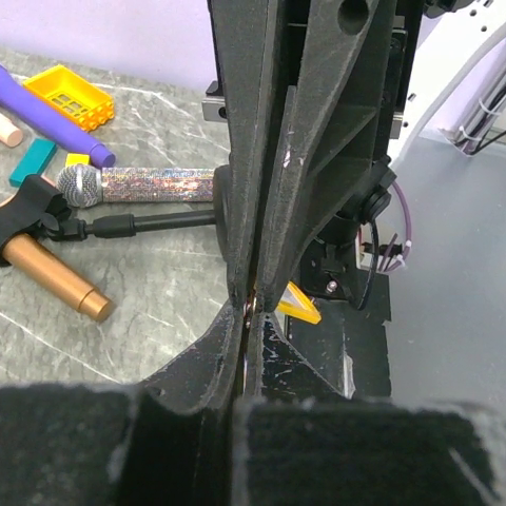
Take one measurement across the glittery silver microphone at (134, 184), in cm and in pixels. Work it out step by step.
True size ≈ 3.9 cm
Edges: (134, 168), (134, 201)
Size in the image = 201 - 168 = 33 px
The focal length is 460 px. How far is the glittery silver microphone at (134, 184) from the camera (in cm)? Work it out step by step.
Depth = focal length · true size / size in the image = 460 · 3.9 / 33 = 54.4 cm
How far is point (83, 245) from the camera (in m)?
0.510
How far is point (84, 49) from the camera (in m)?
0.709
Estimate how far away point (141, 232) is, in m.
0.538
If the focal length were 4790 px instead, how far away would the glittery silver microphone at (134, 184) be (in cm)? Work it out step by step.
Depth = focal length · true size / size in the image = 4790 · 3.9 / 33 = 566.1 cm
